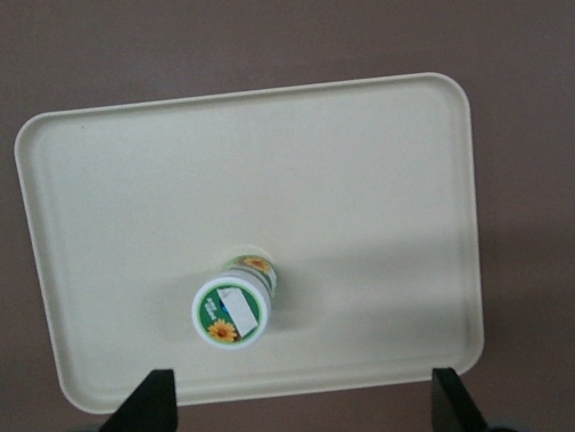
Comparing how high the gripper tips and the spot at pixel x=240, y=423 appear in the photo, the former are higher.
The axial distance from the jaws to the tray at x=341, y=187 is 235 millimetres.
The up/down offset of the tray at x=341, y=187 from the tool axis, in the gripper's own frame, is 52 millimetres up.
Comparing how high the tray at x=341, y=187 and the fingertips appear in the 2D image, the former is higher.
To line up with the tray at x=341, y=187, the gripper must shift right.
